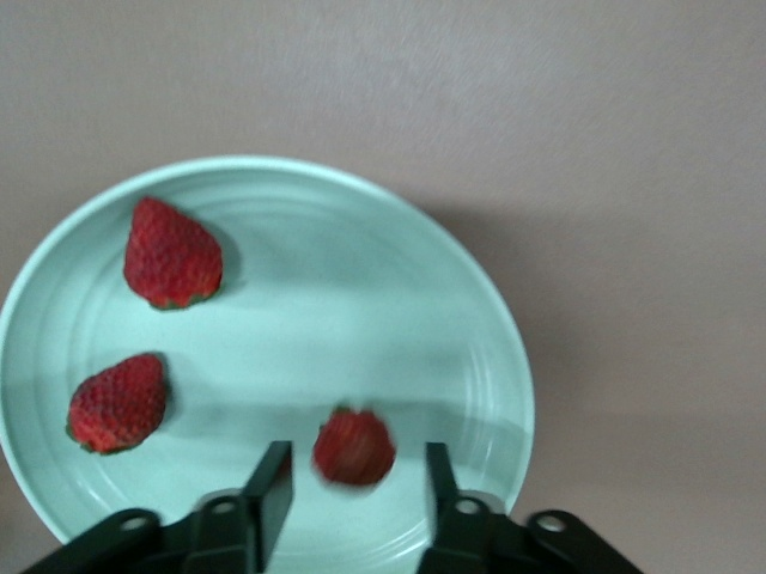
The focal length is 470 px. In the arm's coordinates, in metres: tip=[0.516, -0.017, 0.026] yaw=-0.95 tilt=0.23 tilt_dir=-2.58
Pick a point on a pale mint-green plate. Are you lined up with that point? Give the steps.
Pale mint-green plate: pixel (352, 301)
Where the gripper would land: (358, 460)
Offset right in the picture ~ -0.001 m
Offset up in the picture ~ 0.051 m
Picture right, in the arm's axes = (cos(yaw), sin(yaw)) = (cos(-0.95), sin(-0.95)) = (0.582, -0.813)
Picture up, in the arm's axes = (-sin(yaw), cos(yaw)) = (0.813, 0.582)
Move = offset right * picture right + offset up * picture up = -0.001 * (0.582, -0.813) + 0.051 * (0.813, 0.582) = (0.041, 0.030) m
New position = tip + move = (0.516, -0.017) + (0.041, 0.030) = (0.557, 0.013) m
Length of the move = sqrt(0.041**2 + 0.030**2) = 0.051 m
Lined up (within 0.02 m)? 0.051 >= 0.02, so no
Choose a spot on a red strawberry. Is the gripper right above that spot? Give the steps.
Red strawberry: pixel (174, 260)
Where the gripper would land: (358, 460)
Offset right in the picture ~ -0.058 m
Offset up in the picture ~ 0.074 m
Picture right, in the arm's axes = (cos(yaw), sin(yaw)) = (cos(-0.95), sin(-0.95)) = (0.582, -0.813)
Picture up, in the arm's axes = (-sin(yaw), cos(yaw)) = (0.813, 0.582)
Move = offset right * picture right + offset up * picture up = -0.058 * (0.582, -0.813) + 0.074 * (0.813, 0.582) = (0.026, 0.090) m
New position = tip + move = (0.516, -0.017) + (0.026, 0.090) = (0.542, 0.073) m
Length of the move = sqrt(0.026**2 + 0.090**2) = 0.094 m
Lined up (within 0.02 m)? 0.094 >= 0.02, so no
